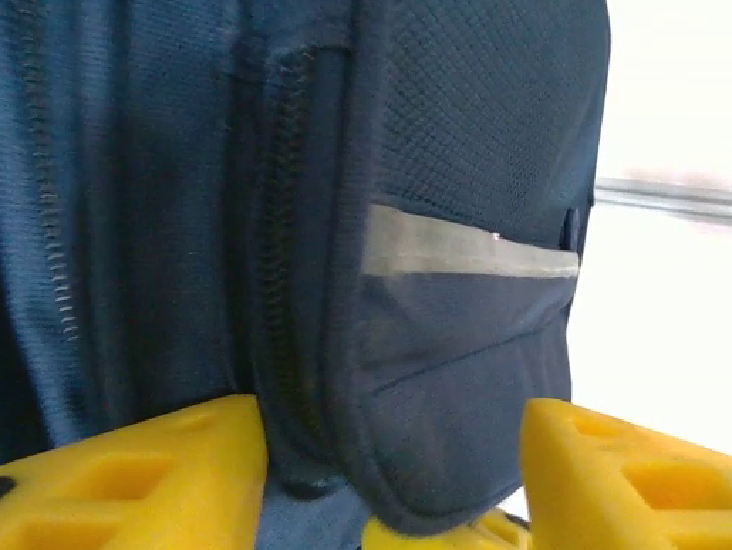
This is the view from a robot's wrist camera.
Which is nearest the camera out of the spot at (205, 415) and the spot at (663, 269)? Tell me briefly.

The spot at (205, 415) is closer to the camera.

Give me the depth of the spot at (674, 459). Tell me briefly.

Roughly 70 millimetres from the viewpoint.

Work out whether the spot at (579, 390) or the spot at (213, 468) is the more distant one. Tell me briefly.

That would be the spot at (579, 390).

Does the spot at (667, 321) fall at a range of less than 1600 millimetres from the camera? (Y/N)

Y

Depth estimate for the spot at (681, 257), please. Tell me briefly.

752 millimetres.

